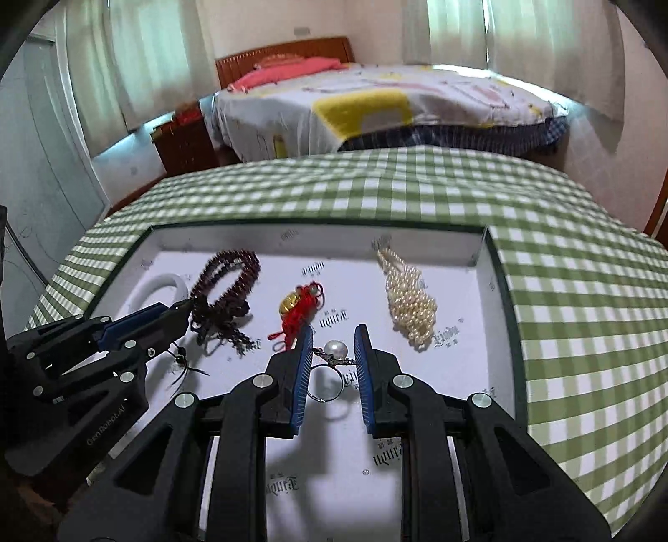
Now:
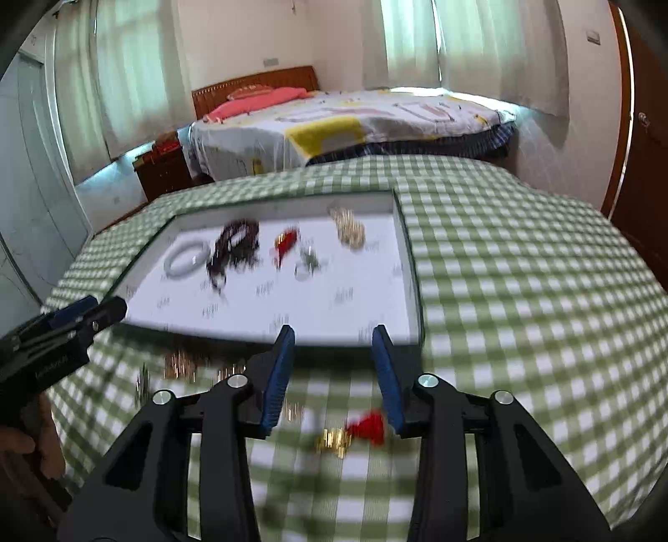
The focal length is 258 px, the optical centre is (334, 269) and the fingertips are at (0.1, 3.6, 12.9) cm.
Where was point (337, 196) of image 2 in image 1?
[384, 228]
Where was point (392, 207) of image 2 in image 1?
[478, 255]
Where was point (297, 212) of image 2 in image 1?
[321, 246]
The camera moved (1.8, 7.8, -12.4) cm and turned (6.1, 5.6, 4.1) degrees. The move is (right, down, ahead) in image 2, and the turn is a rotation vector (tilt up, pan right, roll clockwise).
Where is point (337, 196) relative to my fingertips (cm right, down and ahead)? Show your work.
In image 1: (384, 228)
Lens distortion: small
Without the rotation = (384, 228) rotated by (-6.1, -5.6, -4.1) degrees = (356, 254)
Parallax in y = 254 - 196 = 58 px
Pixels from centre = 254 - 269 = -15 px
Depth = (focal length * move down - pixels from centre * move ahead) / parallax = (258 * 7.8 - (-15) * (-12.4)) / 58 = (2012.4 - 186) / 58 = 1826.4 / 58 = 31.5 cm
Right of the camera ≈ 0.4 cm
Down from the camera ≈ -9.1 cm
From the fingertips = (right, down, depth) - fingertips = (0.4, -9.1, 31.5) - (0.1, 3.6, 12.9) = (0.3, -12.7, 18.6) cm
Between the fingers? no
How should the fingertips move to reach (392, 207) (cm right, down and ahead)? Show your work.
In image 1: (478, 255)
Lens distortion: significant, but it mostly cancels in the depth
Without the rotation = (478, 255) rotated by (-6.1, -5.6, -4.1) degrees = (446, 274)
Parallax in y = 274 - 207 = 67 px
Pixels from centre = 274 - 269 = 5 px
Depth = (focal length * move down - pixels from centre * move ahead) / parallax = (258 * 7.8 - 5 * (-12.4)) / 67 = (2012.4 - (-62)) / 67 = 2074.4 / 67 = 31.0 cm
Right of the camera ≈ 7.3 cm
Down from the camera ≈ -7.7 cm
From the fingertips = (right, down, depth) - fingertips = (7.3, -7.7, 31.0) - (0.1, 3.6, 12.9) = (7.2, -11.3, 18.1) cm
Between the fingers? no
